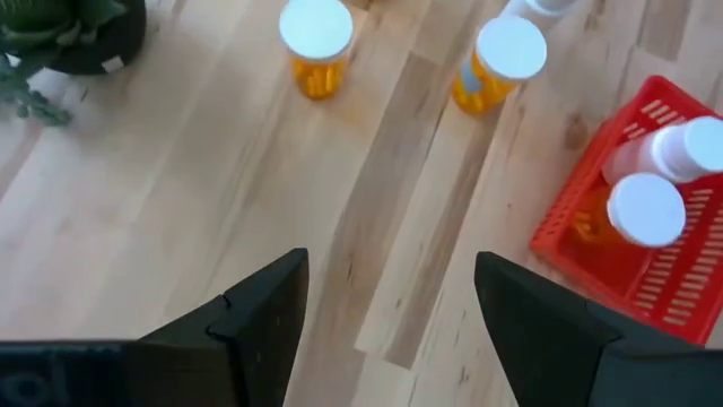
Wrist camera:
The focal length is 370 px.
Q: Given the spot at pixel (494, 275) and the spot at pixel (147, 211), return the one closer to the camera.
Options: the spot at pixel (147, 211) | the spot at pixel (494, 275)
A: the spot at pixel (494, 275)
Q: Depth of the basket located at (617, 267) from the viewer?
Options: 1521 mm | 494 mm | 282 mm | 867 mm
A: 282 mm
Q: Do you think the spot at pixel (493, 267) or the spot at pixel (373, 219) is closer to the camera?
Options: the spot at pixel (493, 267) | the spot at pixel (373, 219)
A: the spot at pixel (493, 267)
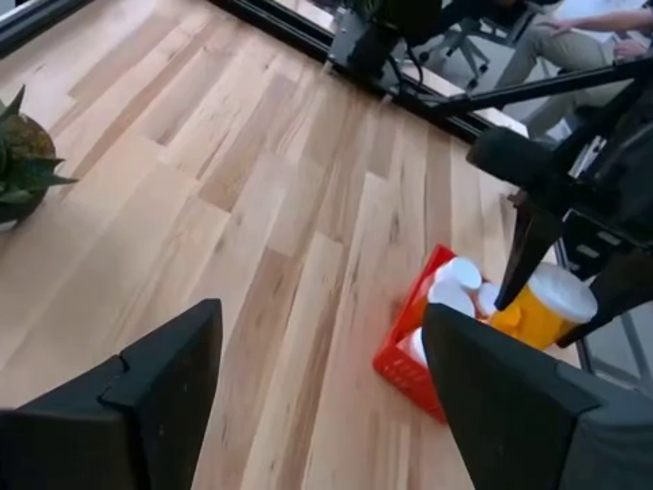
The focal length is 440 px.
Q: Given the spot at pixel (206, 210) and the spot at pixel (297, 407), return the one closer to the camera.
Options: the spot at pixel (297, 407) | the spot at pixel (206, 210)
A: the spot at pixel (297, 407)
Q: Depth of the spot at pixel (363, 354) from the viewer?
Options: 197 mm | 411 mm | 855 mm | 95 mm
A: 411 mm
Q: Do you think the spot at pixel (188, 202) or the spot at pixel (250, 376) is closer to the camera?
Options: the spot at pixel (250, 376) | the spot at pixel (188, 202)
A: the spot at pixel (250, 376)
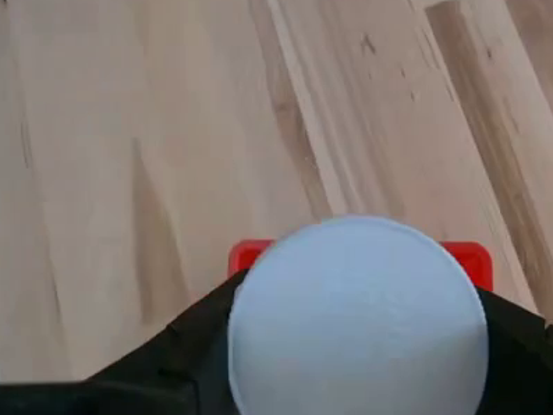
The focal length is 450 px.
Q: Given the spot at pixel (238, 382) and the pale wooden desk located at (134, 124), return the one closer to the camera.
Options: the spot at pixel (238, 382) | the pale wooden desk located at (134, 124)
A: the spot at pixel (238, 382)
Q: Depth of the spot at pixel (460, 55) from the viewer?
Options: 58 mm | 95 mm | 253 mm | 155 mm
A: 253 mm
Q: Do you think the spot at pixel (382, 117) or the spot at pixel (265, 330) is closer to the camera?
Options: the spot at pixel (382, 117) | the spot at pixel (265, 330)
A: the spot at pixel (265, 330)
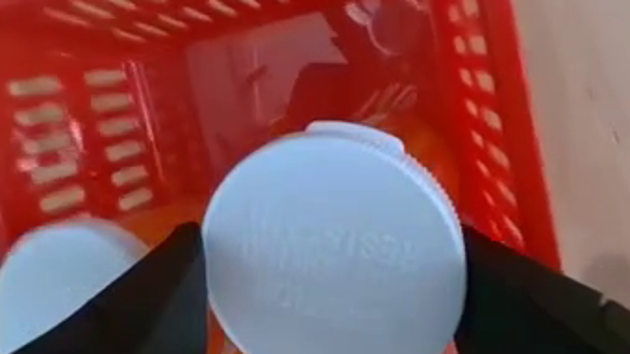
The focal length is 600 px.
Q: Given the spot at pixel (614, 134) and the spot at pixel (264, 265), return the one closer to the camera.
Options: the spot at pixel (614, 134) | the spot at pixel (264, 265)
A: the spot at pixel (264, 265)
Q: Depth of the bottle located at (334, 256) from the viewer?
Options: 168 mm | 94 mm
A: 94 mm
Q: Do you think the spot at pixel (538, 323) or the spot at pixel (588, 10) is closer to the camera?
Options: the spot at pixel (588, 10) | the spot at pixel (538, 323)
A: the spot at pixel (538, 323)
